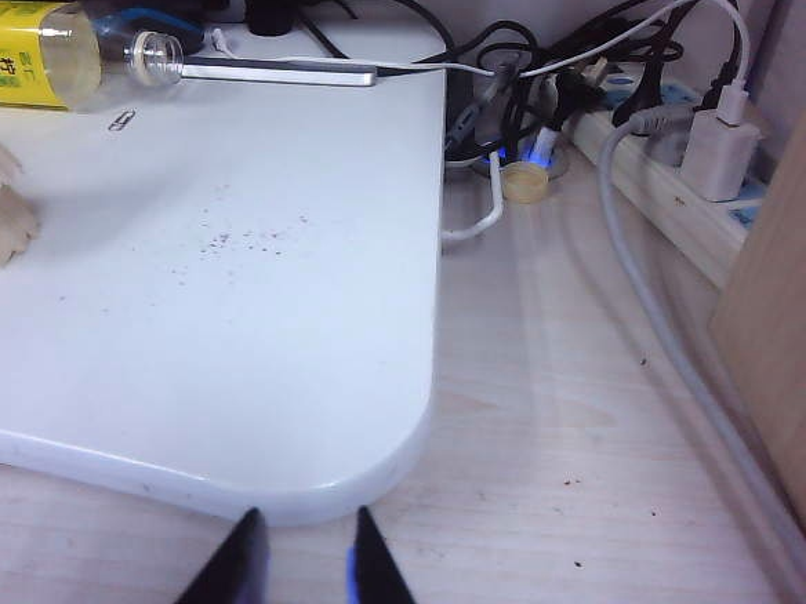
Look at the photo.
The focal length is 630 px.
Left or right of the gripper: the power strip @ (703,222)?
right
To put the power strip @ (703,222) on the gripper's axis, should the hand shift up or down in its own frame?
down
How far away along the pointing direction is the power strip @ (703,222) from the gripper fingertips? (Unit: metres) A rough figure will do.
0.25
